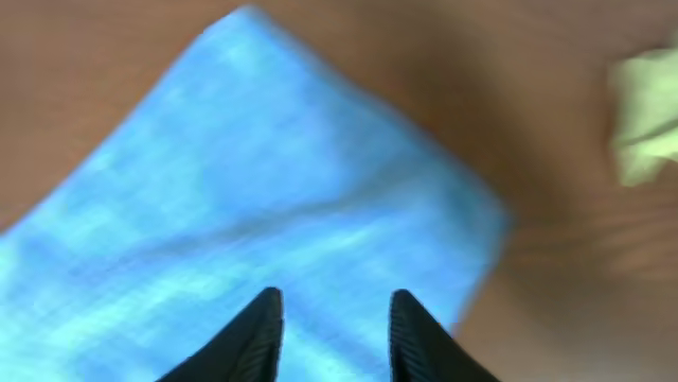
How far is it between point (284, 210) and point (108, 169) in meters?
0.127

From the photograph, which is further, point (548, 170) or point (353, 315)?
point (548, 170)

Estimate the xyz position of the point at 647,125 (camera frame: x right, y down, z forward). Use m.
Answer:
(0.290, -0.059, 0.316)

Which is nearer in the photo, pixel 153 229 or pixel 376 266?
pixel 153 229

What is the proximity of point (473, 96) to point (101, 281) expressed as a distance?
32.8 cm

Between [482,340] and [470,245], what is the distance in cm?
7.7

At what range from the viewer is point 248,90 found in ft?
0.880

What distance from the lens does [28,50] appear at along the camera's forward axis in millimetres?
240

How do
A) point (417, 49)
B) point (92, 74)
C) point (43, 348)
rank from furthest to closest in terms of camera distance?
point (417, 49) > point (92, 74) > point (43, 348)

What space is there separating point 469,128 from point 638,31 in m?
0.237

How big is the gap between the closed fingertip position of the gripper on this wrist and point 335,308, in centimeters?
17.5

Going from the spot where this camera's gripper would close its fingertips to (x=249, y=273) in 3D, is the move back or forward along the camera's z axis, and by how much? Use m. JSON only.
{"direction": "forward", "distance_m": 0.157}

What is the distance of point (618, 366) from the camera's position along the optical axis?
304 millimetres

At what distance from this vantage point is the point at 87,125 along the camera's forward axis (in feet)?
0.794

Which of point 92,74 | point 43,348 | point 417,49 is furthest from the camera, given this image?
point 417,49

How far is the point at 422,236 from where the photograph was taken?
28.2cm

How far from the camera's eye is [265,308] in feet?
0.255

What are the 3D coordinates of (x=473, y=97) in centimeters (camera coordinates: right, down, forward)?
(12.4, -8.3, 30.9)

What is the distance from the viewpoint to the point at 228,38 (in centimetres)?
27.1

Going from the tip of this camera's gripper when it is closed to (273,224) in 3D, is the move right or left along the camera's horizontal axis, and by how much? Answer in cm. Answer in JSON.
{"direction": "left", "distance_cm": 4.6}

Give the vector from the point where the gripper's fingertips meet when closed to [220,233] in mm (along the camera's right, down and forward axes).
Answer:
(-84, -2, 156)

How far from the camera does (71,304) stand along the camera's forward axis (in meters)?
0.226

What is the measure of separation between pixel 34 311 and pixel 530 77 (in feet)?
1.430

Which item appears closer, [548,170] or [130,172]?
[130,172]

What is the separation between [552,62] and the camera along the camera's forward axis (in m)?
0.332

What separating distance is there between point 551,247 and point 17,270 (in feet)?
1.344

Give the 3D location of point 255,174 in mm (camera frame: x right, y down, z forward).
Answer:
(-61, -11, 261)
